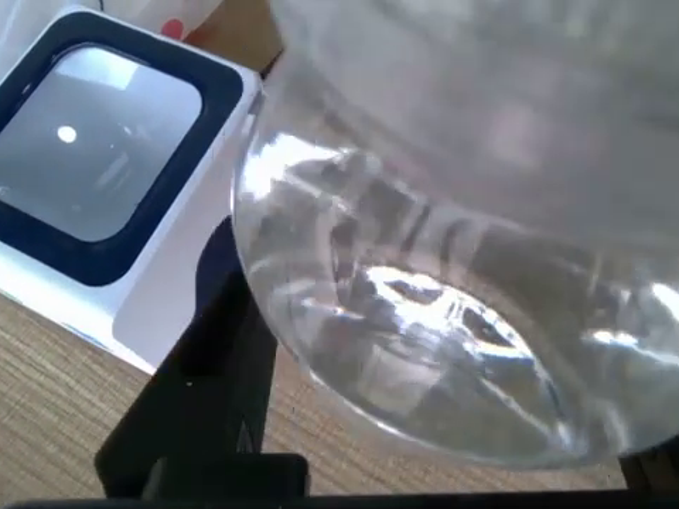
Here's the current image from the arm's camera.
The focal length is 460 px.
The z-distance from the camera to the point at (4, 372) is 20.3 cm.
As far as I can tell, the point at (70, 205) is 16.8 cm from the camera.
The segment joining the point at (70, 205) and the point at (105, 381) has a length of 7.5 cm.
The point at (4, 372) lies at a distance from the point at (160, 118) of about 12.6 cm.
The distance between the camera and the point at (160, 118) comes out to 17.7 cm.
